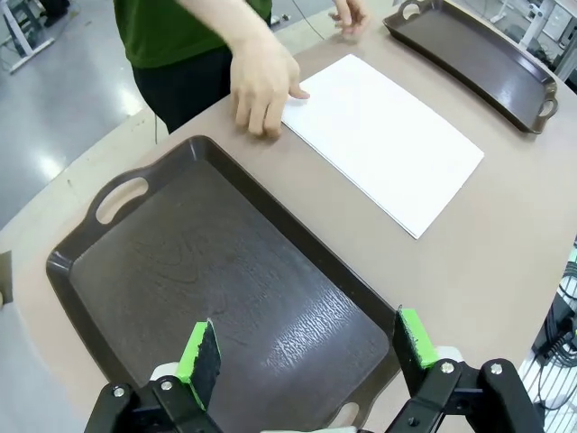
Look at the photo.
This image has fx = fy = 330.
- Give me the direct distance from the spot at pixel x=248, y=415 to the spot at pixel x=23, y=345. (Unit: cm)
- 140 cm
- What's the range from the camera to the spot at pixel x=54, y=317 in cm?
- 34 cm
- Along the viewing direction, how far away is the spot at pixel x=66, y=131 in cm?
- 153 cm
- Tell me the depth offset from the spot at pixel x=513, y=385 to the spot at pixel x=248, y=415. (Unit: cm)
- 23 cm
